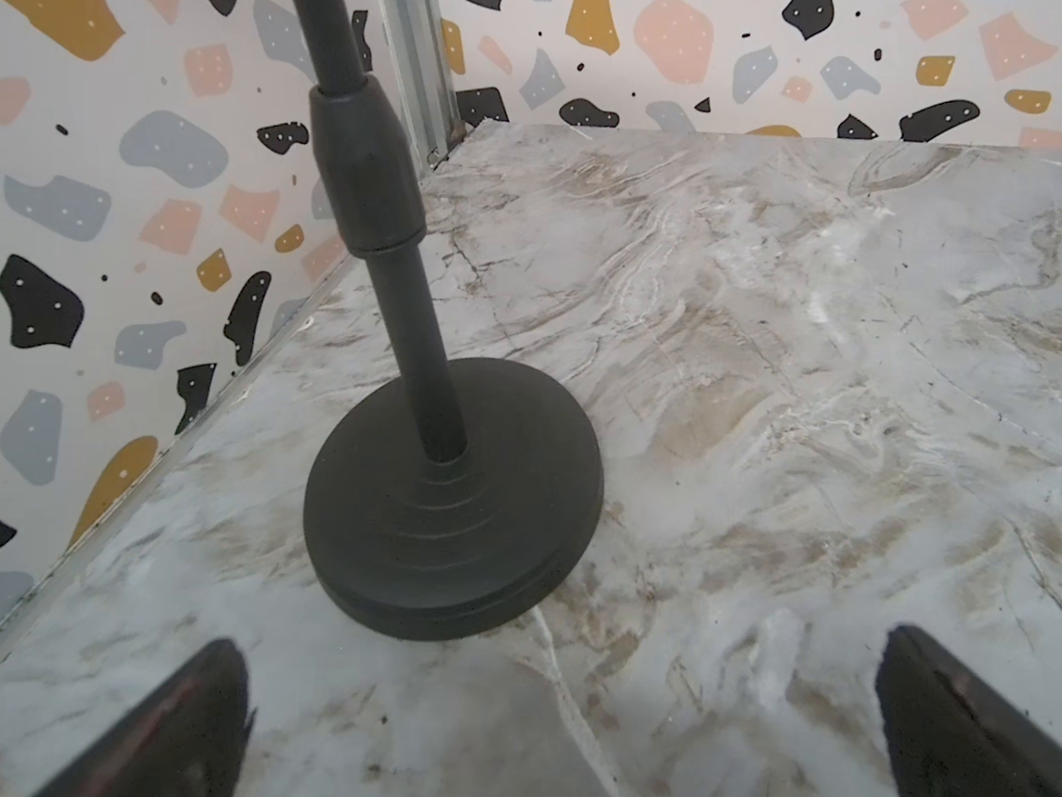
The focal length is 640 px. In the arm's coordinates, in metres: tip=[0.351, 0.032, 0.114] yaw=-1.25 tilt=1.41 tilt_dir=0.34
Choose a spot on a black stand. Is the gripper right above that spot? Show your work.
Black stand: pixel (454, 501)
Spot straight below the gripper: below the image
Error right in the image ≈ -0.042 m
Error up in the image ≈ 0.101 m
Image right, in the arm's axes = (cos(yaw), sin(yaw)) = (cos(-1.25), sin(-1.25)) = (0.315, -0.949)
Image up, in the arm's axes = (-sin(yaw), cos(yaw)) = (0.949, 0.315)
Move = error right · image right + error up · image up = -0.042 · (0.315, -0.949) + 0.101 · (0.949, 0.315) = (0.083, 0.072) m
Target = tip + move = (0.351, 0.032) + (0.083, 0.072) = (0.434, 0.104) m
Length of the move = √(0.083² + 0.072²) = 0.110 m
Lined up (within 0.02 m)? 0.110 ≥ 0.02, so no
